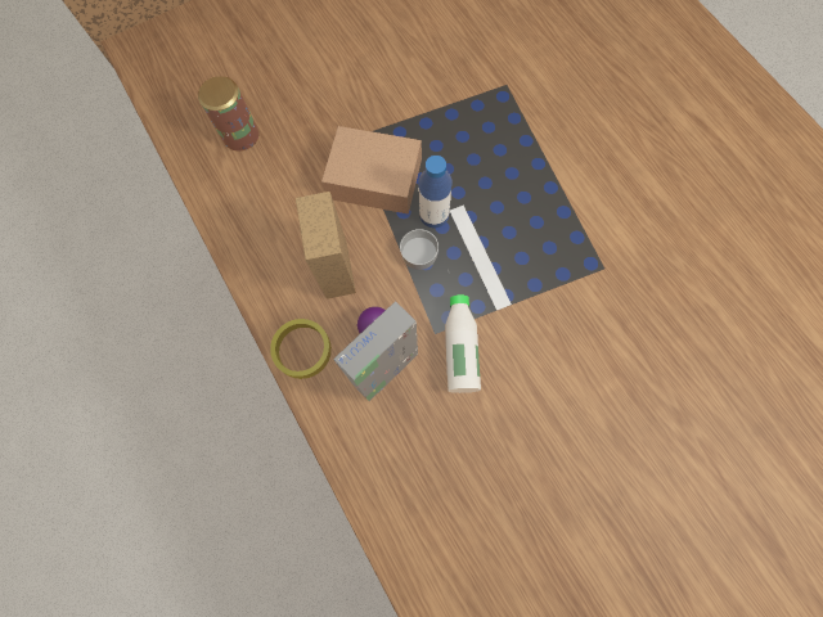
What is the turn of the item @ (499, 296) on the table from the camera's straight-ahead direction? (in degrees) 18°
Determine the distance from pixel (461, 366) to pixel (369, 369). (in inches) 7.0 in
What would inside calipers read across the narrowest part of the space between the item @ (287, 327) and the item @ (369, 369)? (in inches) 2.1 in
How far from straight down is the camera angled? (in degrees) 17°
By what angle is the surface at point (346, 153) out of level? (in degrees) 0°
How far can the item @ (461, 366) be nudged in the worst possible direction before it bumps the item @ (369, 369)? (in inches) 1.7 in
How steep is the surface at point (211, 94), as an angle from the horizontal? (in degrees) 0°
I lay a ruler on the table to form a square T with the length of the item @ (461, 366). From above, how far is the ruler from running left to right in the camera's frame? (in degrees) 3°
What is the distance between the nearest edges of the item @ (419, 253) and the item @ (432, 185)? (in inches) 0.8 in
